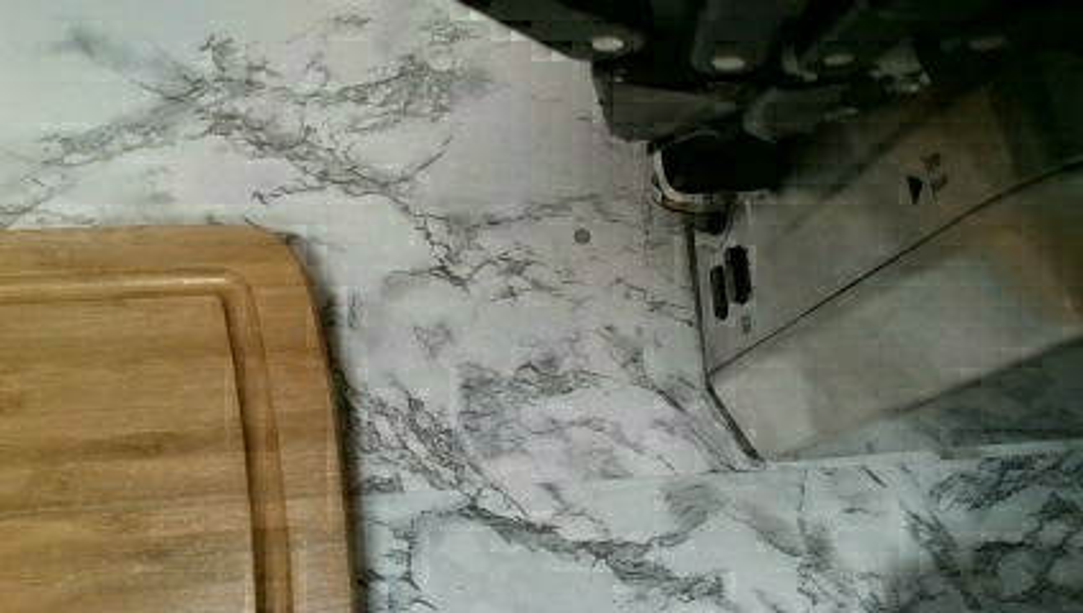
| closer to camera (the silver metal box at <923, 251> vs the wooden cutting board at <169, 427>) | silver metal box |
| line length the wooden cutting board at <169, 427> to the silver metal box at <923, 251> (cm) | 20.6 |
